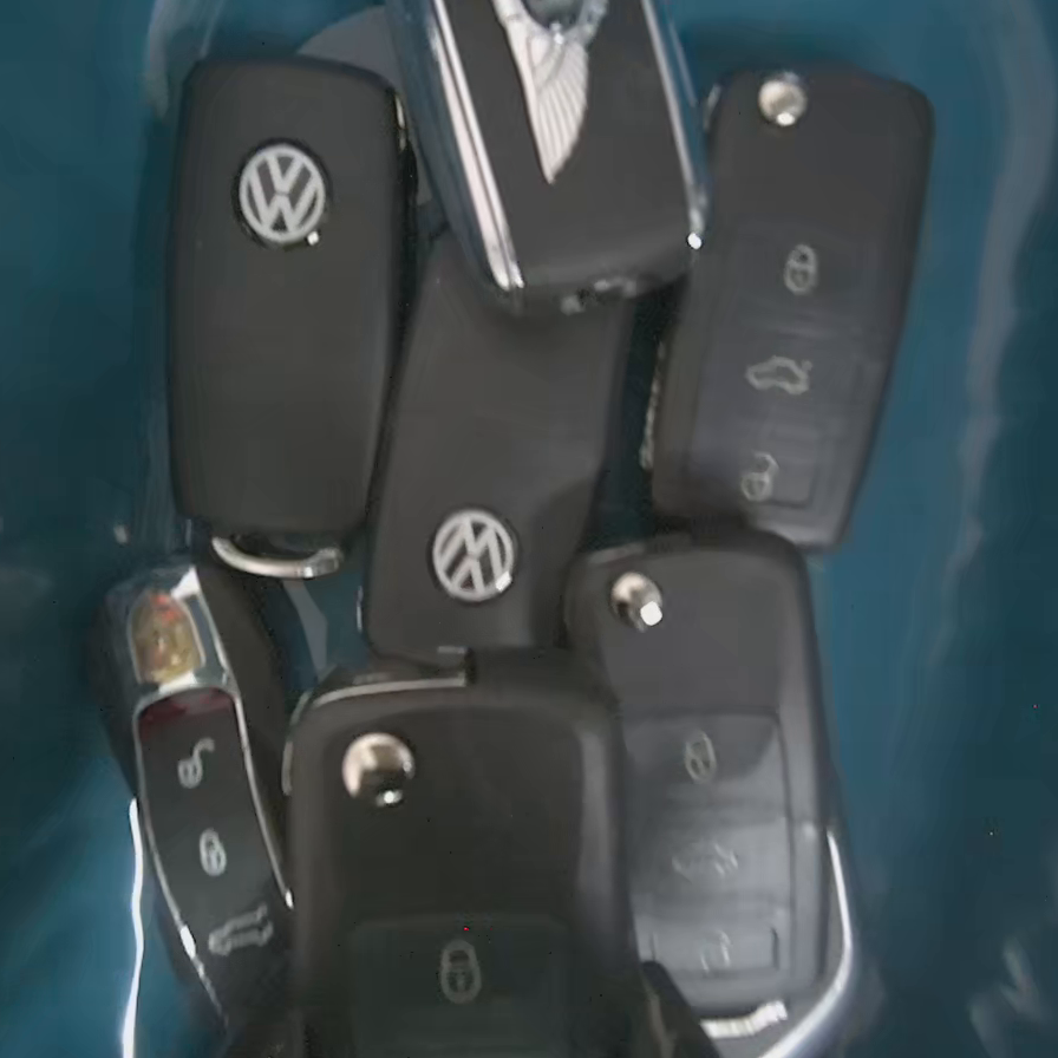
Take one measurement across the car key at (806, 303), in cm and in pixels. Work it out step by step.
True size ≈ 2.8 cm
Edge pixels: (690, 279), (901, 323)
Size in the image = sqrt((901 - 690)^2 + (323 - 279)^2) = 216 px
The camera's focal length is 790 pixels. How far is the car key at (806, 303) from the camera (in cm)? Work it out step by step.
Depth = focal length * true size / size in the image = 790 * 2.8 / 216 = 10.2 cm
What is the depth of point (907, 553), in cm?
12.5
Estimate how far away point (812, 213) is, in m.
0.101
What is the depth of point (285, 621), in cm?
12.7
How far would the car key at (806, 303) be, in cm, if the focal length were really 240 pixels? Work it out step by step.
Depth = focal length * true size / size in the image = 240 * 2.8 / 216 = 3.1 cm
